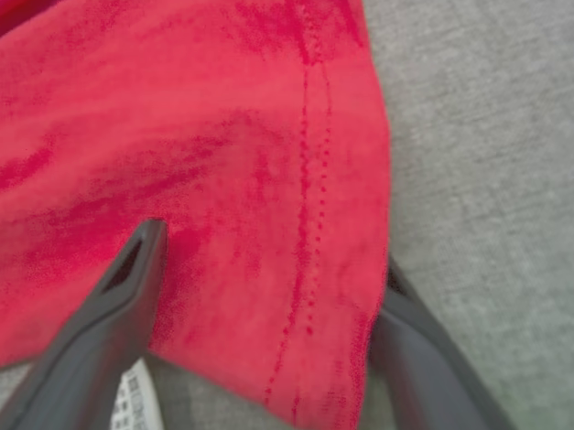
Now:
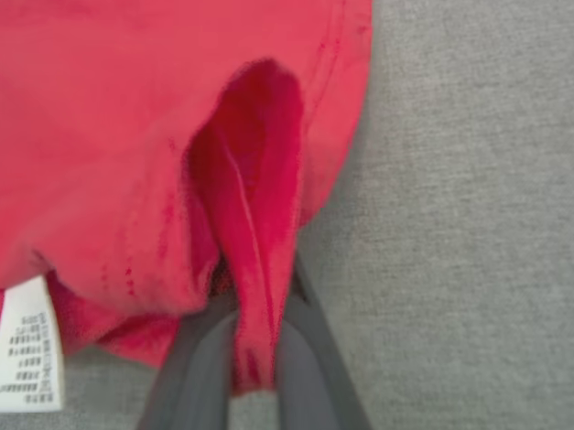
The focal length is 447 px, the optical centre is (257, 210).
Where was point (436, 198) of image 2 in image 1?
[542, 52]
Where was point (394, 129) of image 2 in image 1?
out of view
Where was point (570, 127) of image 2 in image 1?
out of view
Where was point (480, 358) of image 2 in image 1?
out of view
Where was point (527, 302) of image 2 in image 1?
out of view
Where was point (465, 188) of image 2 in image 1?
out of view
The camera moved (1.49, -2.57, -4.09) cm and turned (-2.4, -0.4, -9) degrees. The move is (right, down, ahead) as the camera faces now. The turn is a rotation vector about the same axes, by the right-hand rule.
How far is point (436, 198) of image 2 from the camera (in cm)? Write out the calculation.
Match in image 1: (542, 52)
Lens distortion: small
With the camera's turn undone = (542, 52) rotated by (2.4, 0.4, 9) degrees = (573, 78)
Parallax in x = 573 - 436 = 137 px
Pixels from centre = 573 - 257 = 316 px
Depth = (focal length * move right - pixels from centre * move ahead) / parallax = (447 * 1.49 - 316 * (-4.09)) / 137 = (666.03 - (-1292.44)) / 137 = 1958.47 / 137 = 14.3 cm
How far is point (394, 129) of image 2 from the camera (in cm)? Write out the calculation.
Match in image 1: out of view, so can't triangulate
Depth ≈ 15.4 cm
